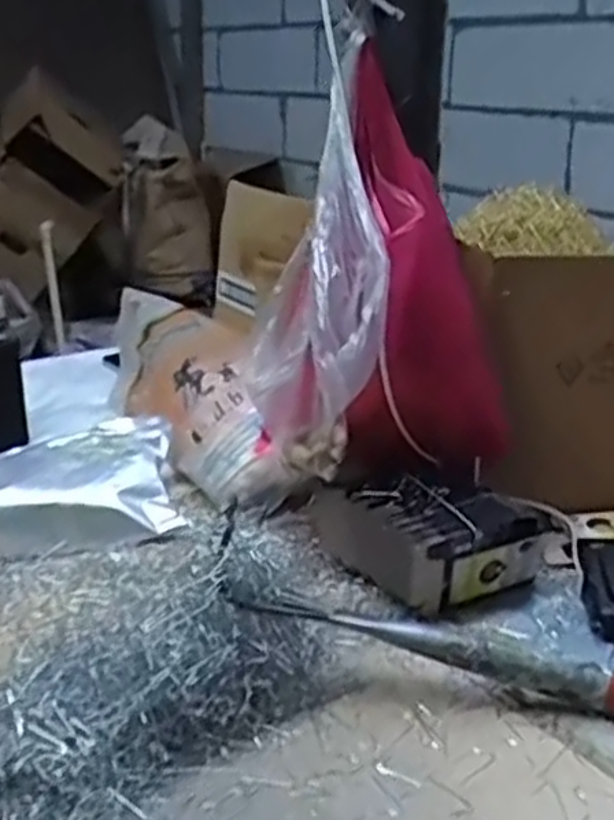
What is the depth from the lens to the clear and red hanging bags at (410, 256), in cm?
69.5
